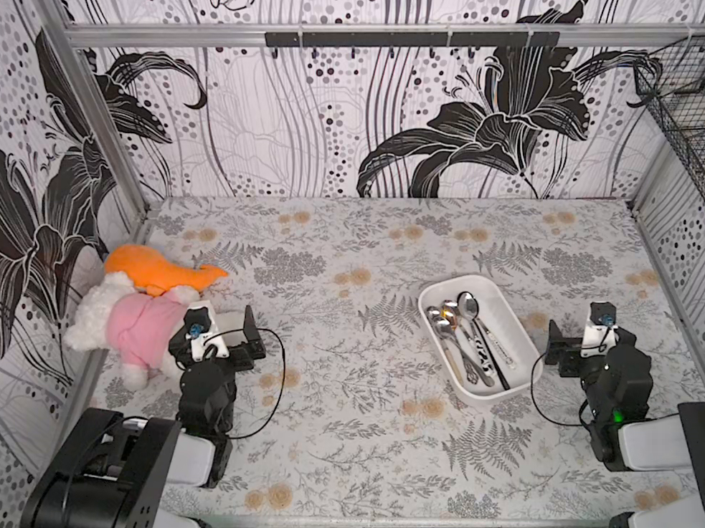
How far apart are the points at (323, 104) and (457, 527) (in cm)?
81.4
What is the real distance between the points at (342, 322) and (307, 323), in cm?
6.9
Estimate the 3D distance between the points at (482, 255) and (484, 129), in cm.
27.3
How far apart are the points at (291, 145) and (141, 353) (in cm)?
52.9
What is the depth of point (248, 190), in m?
1.253
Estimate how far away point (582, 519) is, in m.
0.804
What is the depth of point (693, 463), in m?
0.508
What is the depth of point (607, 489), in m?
0.832
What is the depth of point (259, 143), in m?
1.150
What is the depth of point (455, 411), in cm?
91.5
